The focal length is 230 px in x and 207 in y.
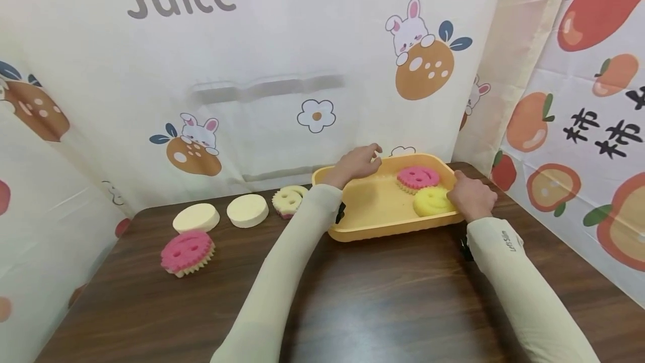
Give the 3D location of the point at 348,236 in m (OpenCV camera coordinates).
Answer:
(0.056, 0.127, 0.498)

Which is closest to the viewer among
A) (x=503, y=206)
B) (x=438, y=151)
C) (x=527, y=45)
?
(x=527, y=45)

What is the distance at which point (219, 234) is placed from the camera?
579mm

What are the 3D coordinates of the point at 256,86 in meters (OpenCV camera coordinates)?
(-0.131, -0.209, 0.463)

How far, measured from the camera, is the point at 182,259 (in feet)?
1.596

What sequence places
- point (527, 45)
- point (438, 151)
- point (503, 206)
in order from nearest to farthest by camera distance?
point (527, 45), point (503, 206), point (438, 151)

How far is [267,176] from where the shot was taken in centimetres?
65.2

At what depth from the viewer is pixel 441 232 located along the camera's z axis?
0.521m

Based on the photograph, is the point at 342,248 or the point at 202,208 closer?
the point at 342,248

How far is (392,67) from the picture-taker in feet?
1.613

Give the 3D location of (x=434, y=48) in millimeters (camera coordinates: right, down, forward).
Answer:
(232, -306, 484)

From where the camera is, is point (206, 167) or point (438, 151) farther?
point (438, 151)

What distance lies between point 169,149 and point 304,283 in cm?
46.6

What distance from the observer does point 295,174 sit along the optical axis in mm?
659

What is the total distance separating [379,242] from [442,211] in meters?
0.161

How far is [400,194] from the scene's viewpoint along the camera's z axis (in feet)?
2.050

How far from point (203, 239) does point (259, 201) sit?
0.160 meters

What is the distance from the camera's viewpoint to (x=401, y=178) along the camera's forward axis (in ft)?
2.067

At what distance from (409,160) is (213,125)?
1.666ft

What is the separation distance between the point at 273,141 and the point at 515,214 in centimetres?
60.4

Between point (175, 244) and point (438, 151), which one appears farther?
point (438, 151)

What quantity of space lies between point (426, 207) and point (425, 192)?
0.149ft

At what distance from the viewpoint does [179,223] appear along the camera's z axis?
0.572 m
